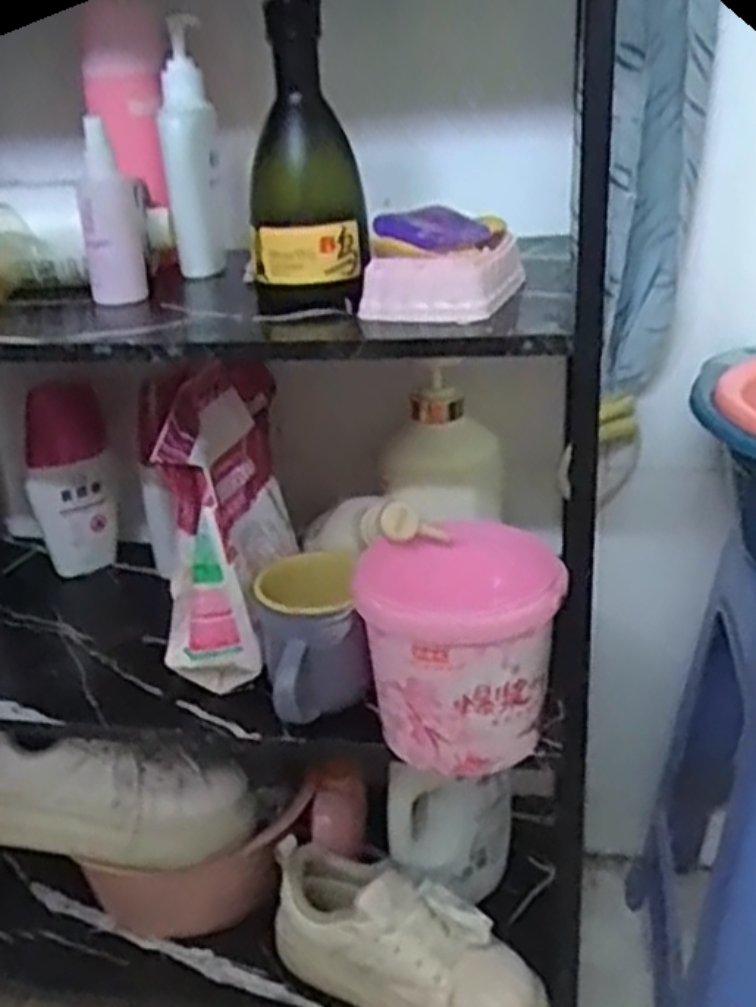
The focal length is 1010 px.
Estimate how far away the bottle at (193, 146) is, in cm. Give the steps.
Endpoints: (178, 12), (199, 280)
True span: about 20.7 cm
Span in the image = sqrt((199 - 178)^2 + (280 - 12)^2) = 269 px
Distance = focal length * true span / span in the image = 1010 * 20.7 / 269 = 77.7 cm
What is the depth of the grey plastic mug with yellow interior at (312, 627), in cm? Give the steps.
Endpoints: (300, 552), (326, 715)
True span: about 11.8 cm
Span in the image = sqrt((326 - 300)^2 + (715 - 552)^2) = 165 px
Distance = focal length * true span / span in the image = 1010 * 11.8 / 165 = 72.2 cm
